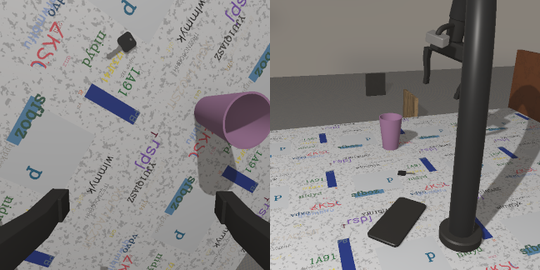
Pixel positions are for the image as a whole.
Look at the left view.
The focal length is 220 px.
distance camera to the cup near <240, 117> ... 34.5 cm
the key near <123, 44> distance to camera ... 33.9 cm
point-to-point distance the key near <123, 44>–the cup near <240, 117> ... 21.4 cm
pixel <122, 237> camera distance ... 41.4 cm
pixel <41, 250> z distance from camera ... 39.1 cm
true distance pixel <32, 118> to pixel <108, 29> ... 17.4 cm
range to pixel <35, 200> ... 37.1 cm
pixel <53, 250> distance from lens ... 39.5 cm
